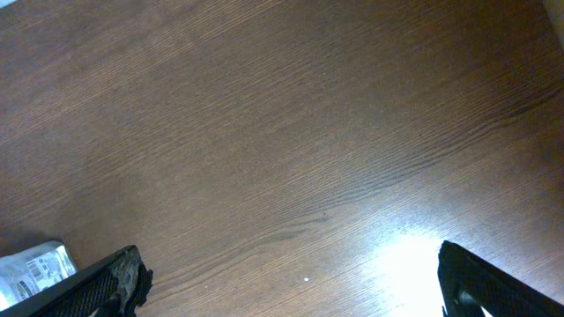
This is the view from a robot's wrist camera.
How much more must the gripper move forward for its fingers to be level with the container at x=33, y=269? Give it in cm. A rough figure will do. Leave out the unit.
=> 15
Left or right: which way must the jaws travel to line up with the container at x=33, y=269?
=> left
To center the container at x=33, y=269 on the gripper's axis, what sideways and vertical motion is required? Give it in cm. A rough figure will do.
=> left 26, then down 16
